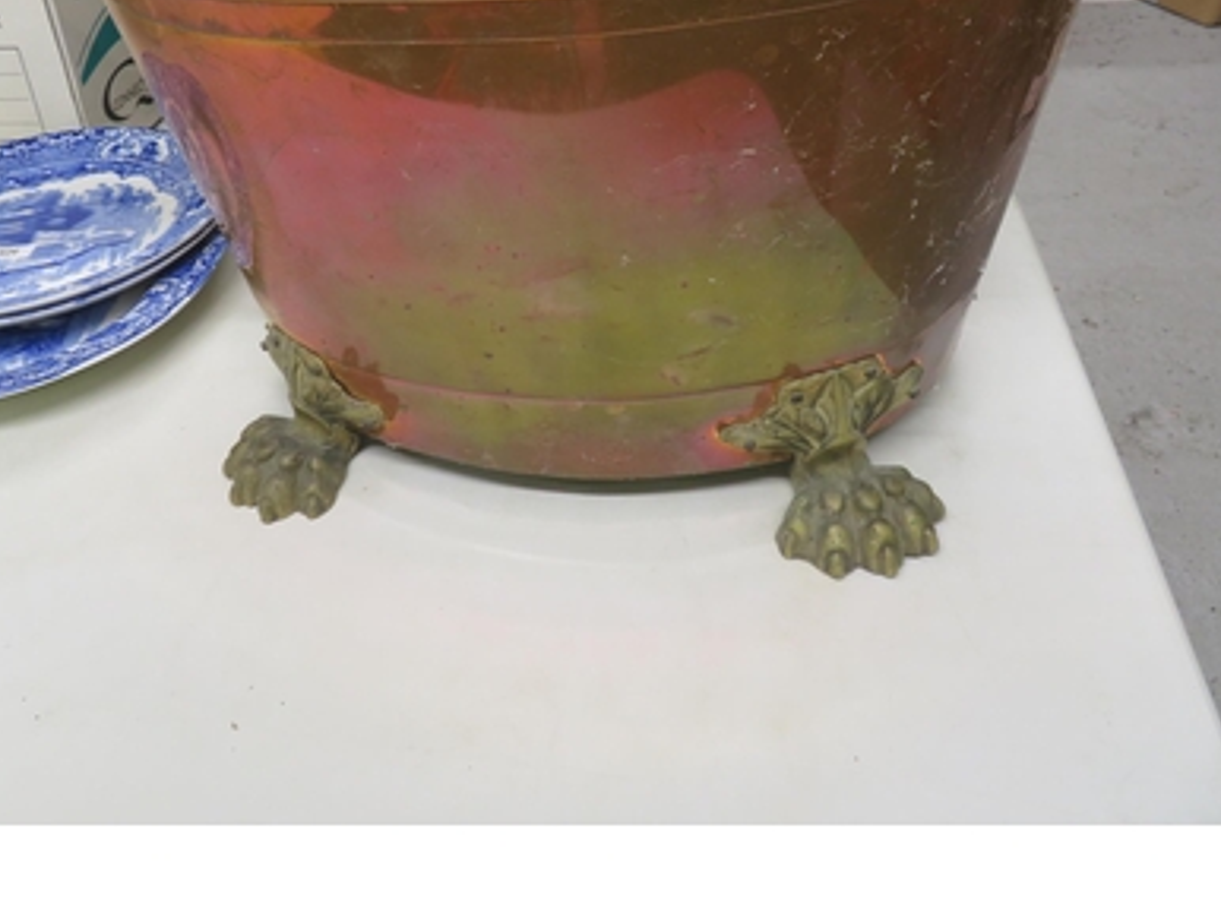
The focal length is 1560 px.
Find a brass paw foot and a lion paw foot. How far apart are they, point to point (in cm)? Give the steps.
Brass paw foot: pixel (842, 472), depth ≈ 73.7 cm
Lion paw foot: pixel (861, 520), depth ≈ 72.4 cm
Difference across the image ≈ 2.1 cm
Depth difference = 73.7 - 72.4 = 1.3 cm
Straight-line distance = √(difference across the image² + depth difference²) = √(2.1² + 1.3²) = 2.5 cm
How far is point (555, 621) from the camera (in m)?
0.713
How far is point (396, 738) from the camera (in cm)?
67.2
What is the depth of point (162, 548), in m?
0.768
